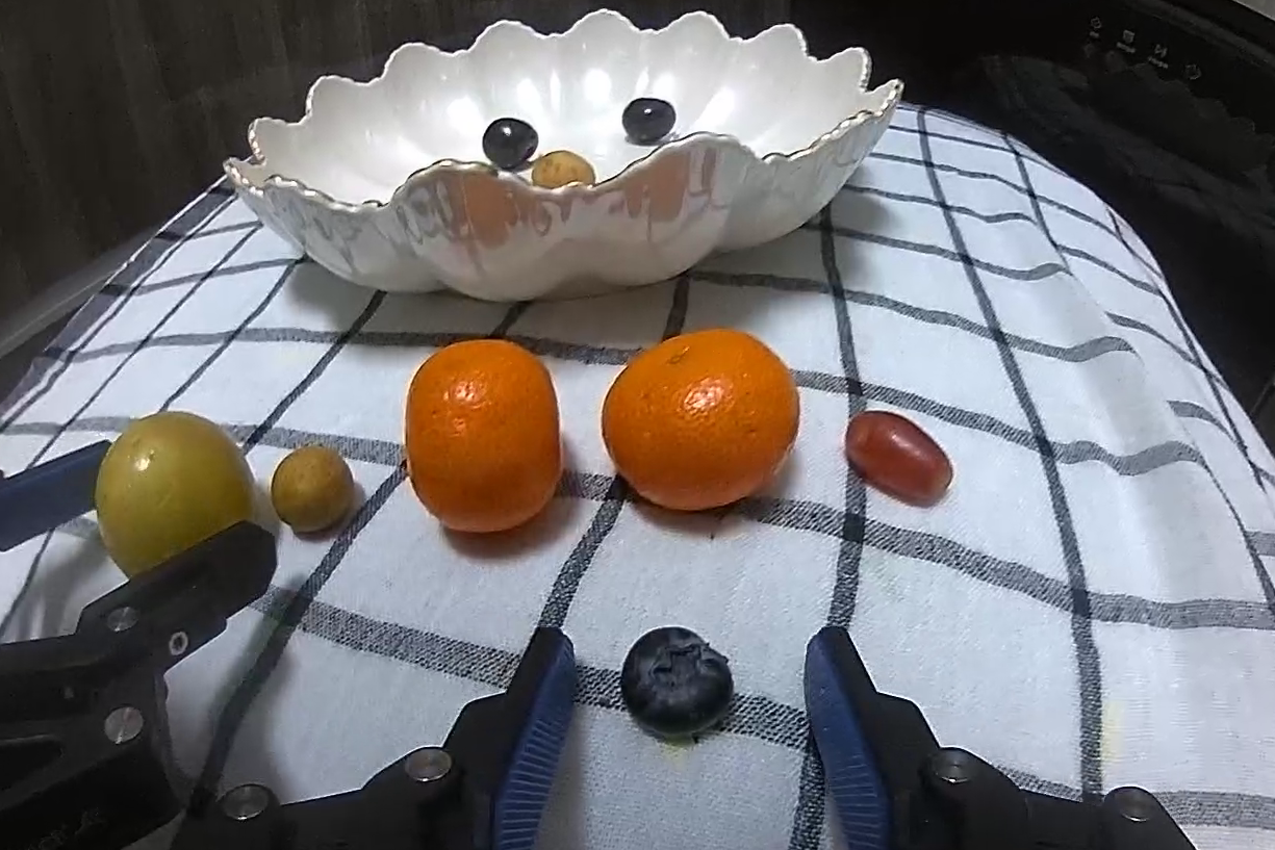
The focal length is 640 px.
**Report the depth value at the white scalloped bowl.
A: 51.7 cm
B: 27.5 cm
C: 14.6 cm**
B

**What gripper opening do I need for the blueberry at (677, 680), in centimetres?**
2.1 cm

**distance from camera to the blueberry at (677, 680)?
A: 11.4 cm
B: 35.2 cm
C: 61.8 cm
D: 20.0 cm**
A

